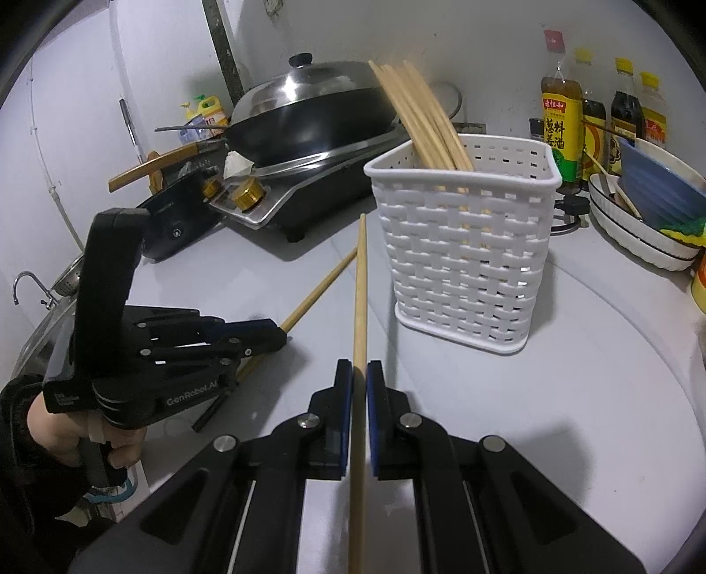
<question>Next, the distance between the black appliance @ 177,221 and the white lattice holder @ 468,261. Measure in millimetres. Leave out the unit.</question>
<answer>529</answer>
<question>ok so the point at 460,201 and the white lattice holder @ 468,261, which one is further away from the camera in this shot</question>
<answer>white lattice holder @ 468,261</answer>
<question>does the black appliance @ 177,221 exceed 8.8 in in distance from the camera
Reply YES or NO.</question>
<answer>YES.</answer>
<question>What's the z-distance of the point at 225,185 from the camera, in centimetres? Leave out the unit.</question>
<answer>44.6</answer>
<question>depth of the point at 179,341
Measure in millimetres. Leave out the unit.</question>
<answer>167</answer>
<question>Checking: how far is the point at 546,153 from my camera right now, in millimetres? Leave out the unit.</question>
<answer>115</answer>
